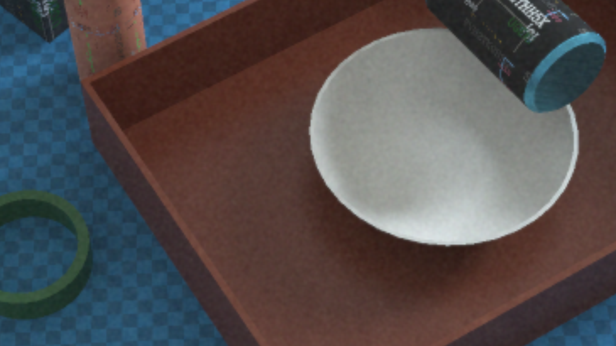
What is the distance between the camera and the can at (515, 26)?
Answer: Approx. 98 cm
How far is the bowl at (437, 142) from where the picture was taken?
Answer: Approx. 106 cm
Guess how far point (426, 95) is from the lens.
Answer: Approx. 107 cm
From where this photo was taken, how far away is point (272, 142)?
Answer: Approx. 106 cm
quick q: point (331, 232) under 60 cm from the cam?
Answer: No
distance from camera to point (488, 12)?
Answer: Approx. 100 cm
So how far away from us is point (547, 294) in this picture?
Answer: Approx. 92 cm
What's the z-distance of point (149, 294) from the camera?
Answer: Approx. 99 cm
